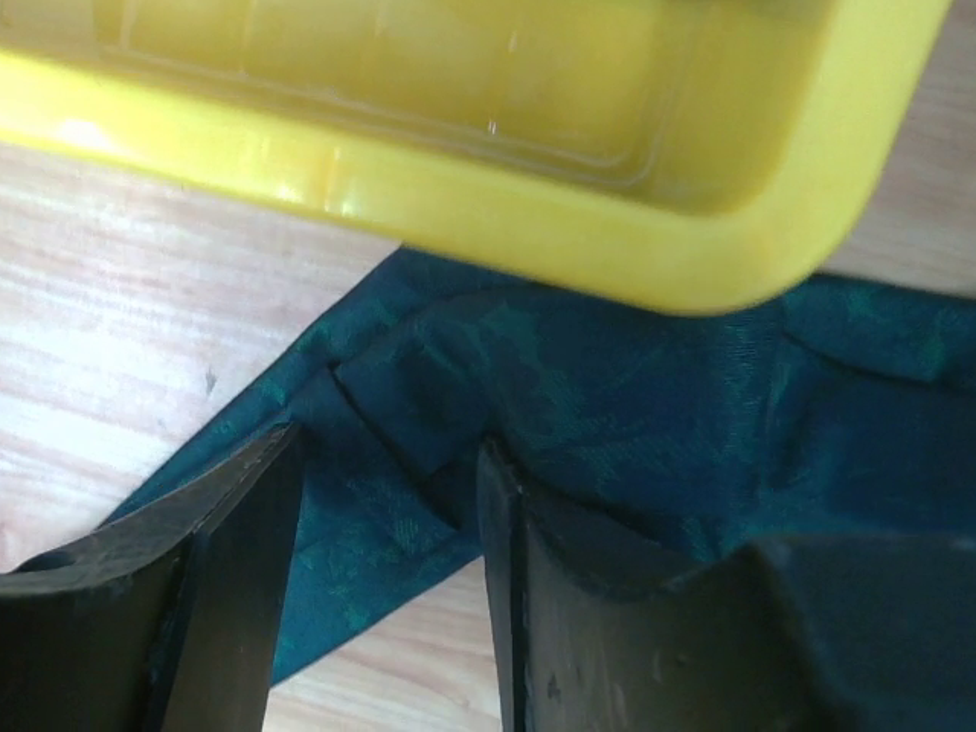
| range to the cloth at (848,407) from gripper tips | 9.9 cm |
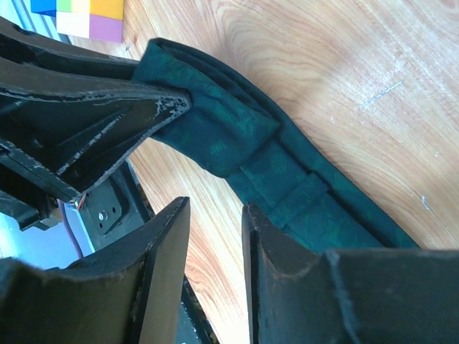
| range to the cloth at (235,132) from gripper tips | 5.1 cm |
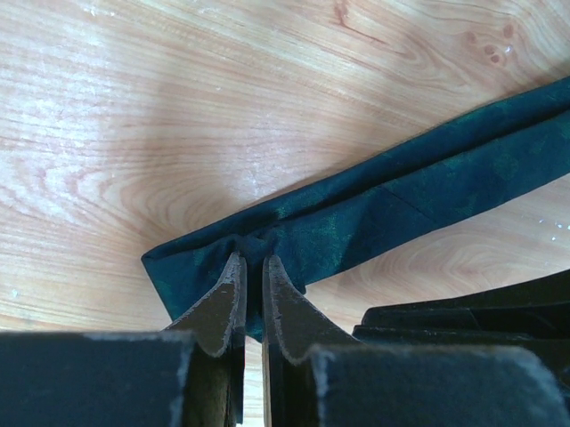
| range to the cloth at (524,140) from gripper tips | 13.6 cm |
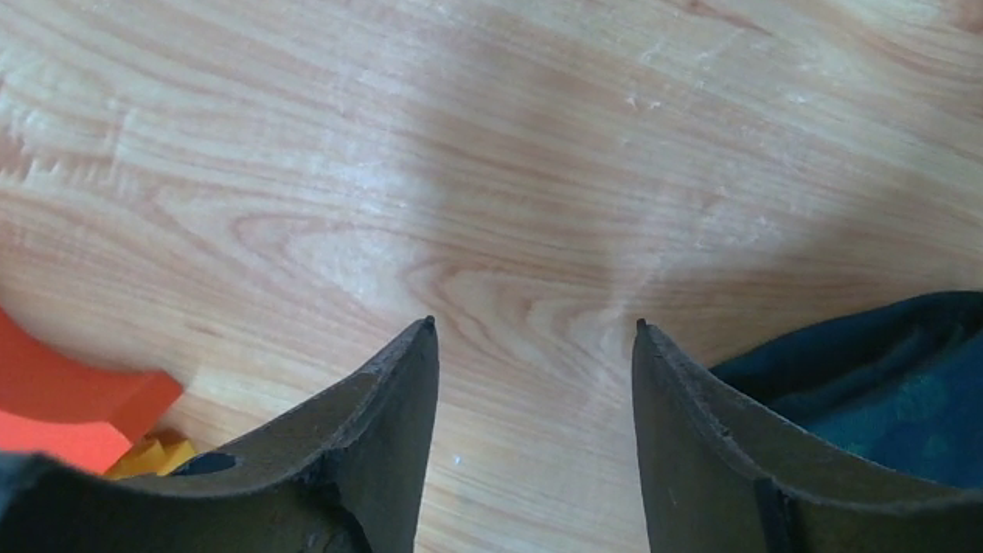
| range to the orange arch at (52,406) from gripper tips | 11.5 cm |
